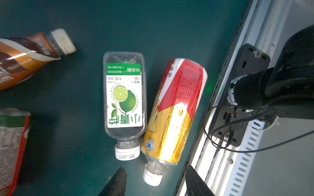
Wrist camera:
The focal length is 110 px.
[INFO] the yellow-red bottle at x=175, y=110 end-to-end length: 18.4 centimetres.
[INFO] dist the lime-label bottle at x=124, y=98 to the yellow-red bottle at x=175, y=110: 7.9 centimetres.
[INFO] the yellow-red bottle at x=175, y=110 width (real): 6.1 centimetres.
